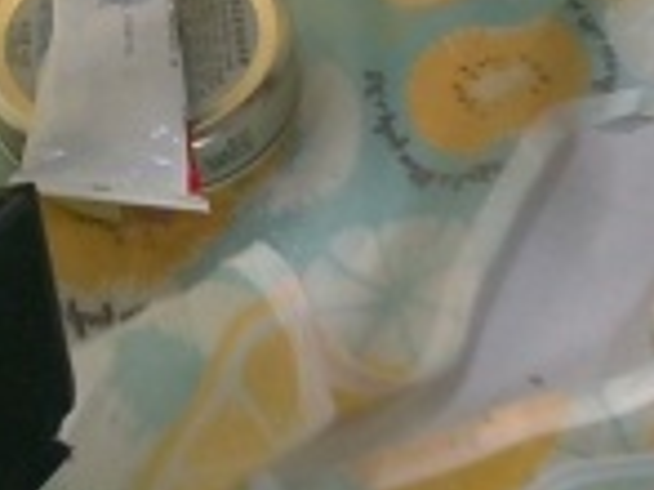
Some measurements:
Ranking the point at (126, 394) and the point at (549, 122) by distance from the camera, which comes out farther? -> The point at (549, 122)
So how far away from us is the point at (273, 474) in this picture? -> Approx. 184mm
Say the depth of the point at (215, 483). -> Approx. 185mm
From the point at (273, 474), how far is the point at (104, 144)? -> Approx. 71mm
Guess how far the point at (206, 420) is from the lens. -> Approx. 188mm
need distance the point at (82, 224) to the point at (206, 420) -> Approx. 49mm
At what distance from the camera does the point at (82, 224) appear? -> Approx. 205mm
